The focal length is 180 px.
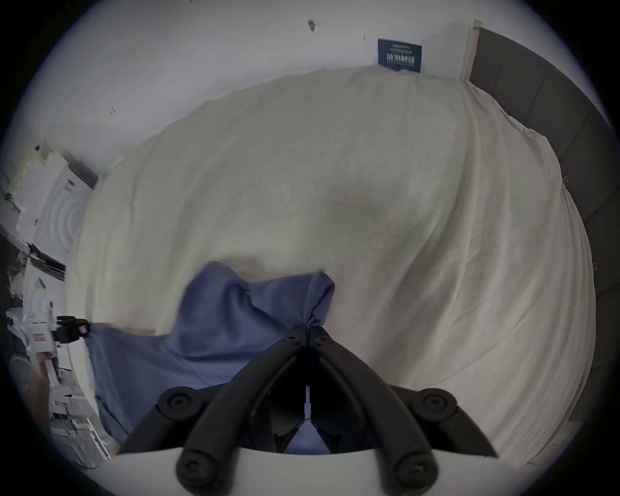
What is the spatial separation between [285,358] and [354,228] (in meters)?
0.134

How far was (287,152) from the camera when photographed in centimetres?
23.0

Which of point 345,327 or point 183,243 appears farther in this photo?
point 183,243

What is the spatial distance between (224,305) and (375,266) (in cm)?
14.1

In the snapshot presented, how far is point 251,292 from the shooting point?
0.151 metres

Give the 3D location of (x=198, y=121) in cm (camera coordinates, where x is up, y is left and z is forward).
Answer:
(34.3, 30.2, 35.9)

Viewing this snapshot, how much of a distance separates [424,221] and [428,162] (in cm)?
9.5

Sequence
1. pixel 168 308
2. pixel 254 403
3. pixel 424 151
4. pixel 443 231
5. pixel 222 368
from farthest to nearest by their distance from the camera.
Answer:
pixel 424 151 > pixel 168 308 > pixel 443 231 > pixel 222 368 > pixel 254 403

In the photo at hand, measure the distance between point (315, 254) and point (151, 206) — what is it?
323mm

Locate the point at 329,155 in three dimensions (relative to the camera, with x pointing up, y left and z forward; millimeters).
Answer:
(119, -24, 216)

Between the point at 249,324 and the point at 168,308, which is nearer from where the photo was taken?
the point at 249,324

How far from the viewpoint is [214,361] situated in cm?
13.7

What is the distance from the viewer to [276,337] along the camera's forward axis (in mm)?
133

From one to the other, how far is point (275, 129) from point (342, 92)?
18.7cm

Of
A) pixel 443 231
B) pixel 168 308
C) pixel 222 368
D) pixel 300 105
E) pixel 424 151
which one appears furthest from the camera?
pixel 300 105

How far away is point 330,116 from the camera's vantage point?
0.256 m

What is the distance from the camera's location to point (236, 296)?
15.0 cm

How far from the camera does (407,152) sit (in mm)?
201

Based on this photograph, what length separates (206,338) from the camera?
144 mm

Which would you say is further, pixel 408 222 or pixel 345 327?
pixel 408 222

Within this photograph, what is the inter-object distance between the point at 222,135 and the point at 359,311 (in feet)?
1.229

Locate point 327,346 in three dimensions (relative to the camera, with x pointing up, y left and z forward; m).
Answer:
(-0.048, -0.008, 0.080)

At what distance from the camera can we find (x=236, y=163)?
0.240 m
